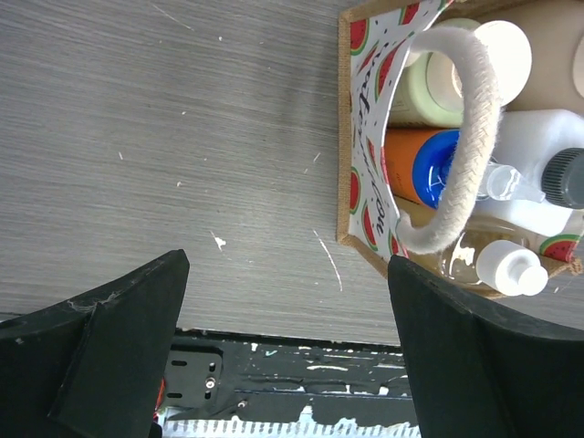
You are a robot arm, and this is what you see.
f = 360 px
Estimate how far from the lens the spot at [241, 318] is. Report lengths in centimeters. A rough figure will do. Use a full sentence.
The spot at [241, 318] sits 38 cm from the camera.

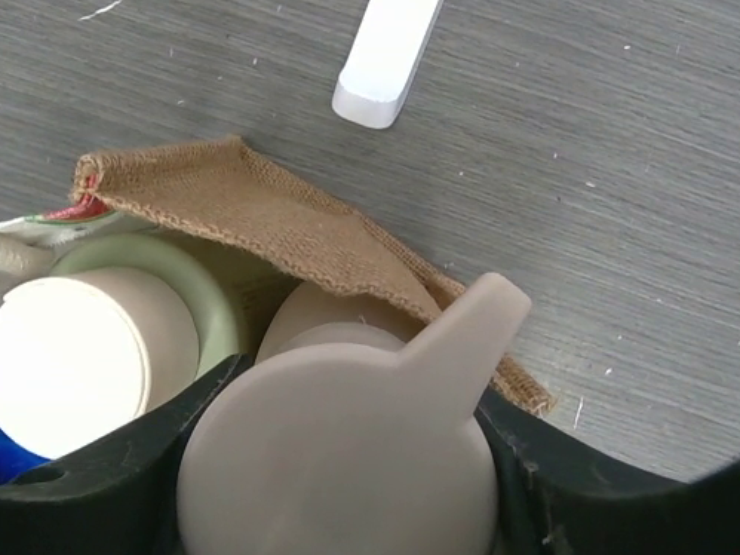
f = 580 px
Estimate how far from the lens the tan pump-top bottle at [338, 485] is. Report lengths in centimeters. A rough figure will do. Use a full sentence.
The tan pump-top bottle at [338, 485] sits 9 cm from the camera.

